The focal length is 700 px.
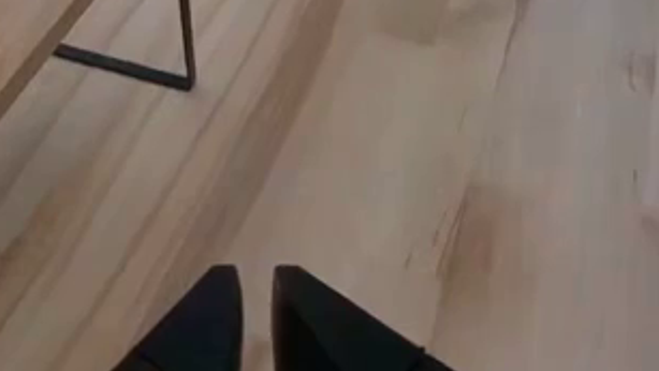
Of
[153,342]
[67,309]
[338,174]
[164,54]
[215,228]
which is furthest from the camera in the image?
[164,54]

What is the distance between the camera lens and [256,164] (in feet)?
1.390

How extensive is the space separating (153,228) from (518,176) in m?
0.217

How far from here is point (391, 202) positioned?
418 mm

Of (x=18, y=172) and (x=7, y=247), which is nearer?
(x=7, y=247)

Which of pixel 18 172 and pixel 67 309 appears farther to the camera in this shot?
pixel 18 172

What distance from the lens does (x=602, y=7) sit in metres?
0.539

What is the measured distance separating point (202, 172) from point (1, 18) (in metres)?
0.169

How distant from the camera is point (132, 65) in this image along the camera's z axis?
18.09 inches

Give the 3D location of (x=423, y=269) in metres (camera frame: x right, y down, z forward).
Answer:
(0.049, 0.046, 0.394)

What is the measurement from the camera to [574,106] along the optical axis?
47.7cm

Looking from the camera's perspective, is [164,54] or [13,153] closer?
[13,153]

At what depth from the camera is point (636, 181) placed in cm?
44.5

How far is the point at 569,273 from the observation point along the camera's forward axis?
1.319 ft

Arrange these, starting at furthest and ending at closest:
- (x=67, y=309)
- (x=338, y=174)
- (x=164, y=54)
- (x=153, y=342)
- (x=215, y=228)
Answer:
1. (x=164, y=54)
2. (x=338, y=174)
3. (x=215, y=228)
4. (x=67, y=309)
5. (x=153, y=342)

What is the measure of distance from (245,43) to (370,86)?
0.092m

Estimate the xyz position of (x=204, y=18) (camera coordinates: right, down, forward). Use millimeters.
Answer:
(-91, -121, 497)

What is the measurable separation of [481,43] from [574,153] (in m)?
0.103

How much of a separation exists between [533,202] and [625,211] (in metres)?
0.051

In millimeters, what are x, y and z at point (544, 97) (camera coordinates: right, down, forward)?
(134, -57, 479)

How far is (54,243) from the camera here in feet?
1.232

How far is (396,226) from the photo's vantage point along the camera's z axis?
16.05 inches

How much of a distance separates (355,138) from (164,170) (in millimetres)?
120
